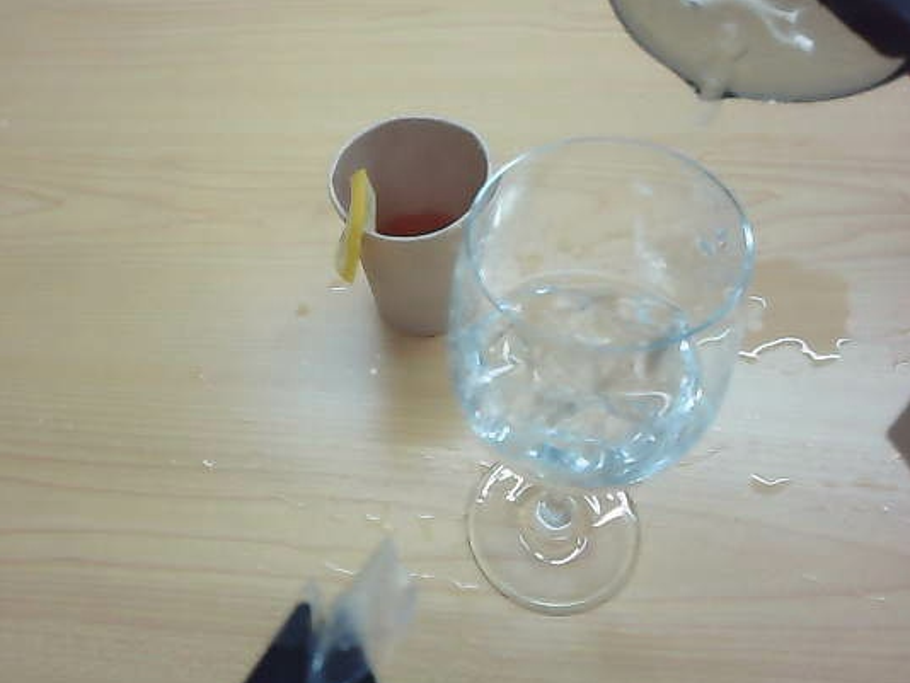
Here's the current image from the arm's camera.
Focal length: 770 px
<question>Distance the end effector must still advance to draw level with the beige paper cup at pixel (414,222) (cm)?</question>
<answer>31.8 cm</answer>
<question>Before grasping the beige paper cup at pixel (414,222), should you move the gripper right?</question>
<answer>yes</answer>
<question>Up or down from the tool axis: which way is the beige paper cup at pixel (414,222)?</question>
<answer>down</answer>
